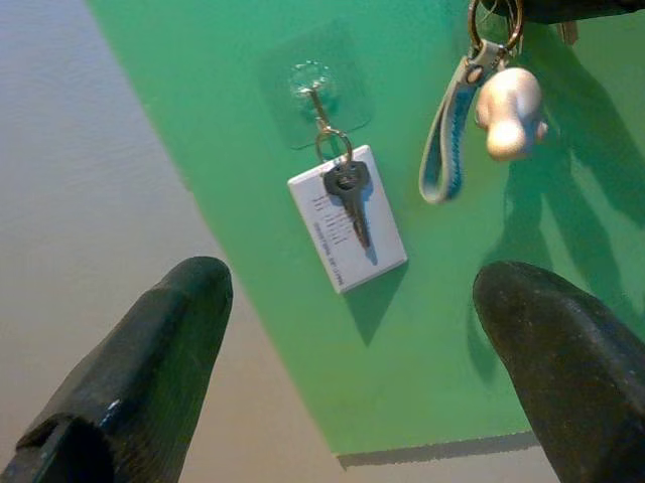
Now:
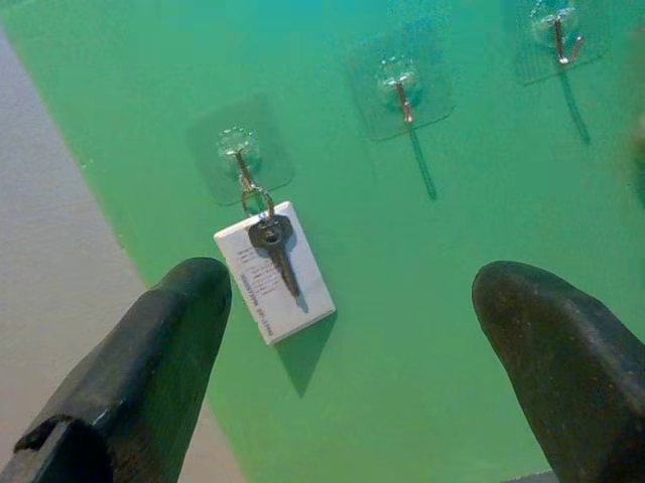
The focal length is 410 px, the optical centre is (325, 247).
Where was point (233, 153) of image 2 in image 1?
[307, 91]
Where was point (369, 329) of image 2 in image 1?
[442, 281]
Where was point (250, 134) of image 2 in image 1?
[326, 68]
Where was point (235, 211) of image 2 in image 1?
[308, 156]
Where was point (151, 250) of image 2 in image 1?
[219, 194]
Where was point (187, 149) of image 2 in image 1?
[257, 86]
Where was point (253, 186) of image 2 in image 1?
[329, 128]
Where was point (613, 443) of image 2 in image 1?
on the gripper
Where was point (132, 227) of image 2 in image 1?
[199, 171]
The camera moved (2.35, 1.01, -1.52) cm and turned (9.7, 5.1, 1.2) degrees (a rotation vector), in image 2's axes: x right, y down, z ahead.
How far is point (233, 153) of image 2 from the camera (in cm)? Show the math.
Match in image 1: (307, 91)
Lens distortion: small
Without the rotation = (307, 91) rotated by (-9.7, -5.1, -1.2) degrees = (269, 166)
Shift in x = 269 − 233 = 36 px
Pixels from centre = 269 − 325 = -56 px
Depth = (focal length × move right − pixels from centre × move ahead) / shift = (410 × 2.35 − (-56) × (-1.52)) / 36 = (963.5 − 85.12) / 36 = 878.38 / 36 = 24.4 cm
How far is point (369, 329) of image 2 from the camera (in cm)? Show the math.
Match in image 1: (442, 281)
Lens distortion: small
Without the rotation = (442, 281) rotated by (-9.7, -5.1, -1.2) degrees = (407, 349)
Shift in x = 407 − 369 = 38 px
Pixels from centre = 407 − 325 = 82 px
Depth = (focal length × move right − pixels from centre × move ahead) / shift = (410 × 2.35 − 82 × (-1.52)) / 38 = (963.5 − (-124.64)) / 38 = 1088.14 / 38 = 28.6 cm
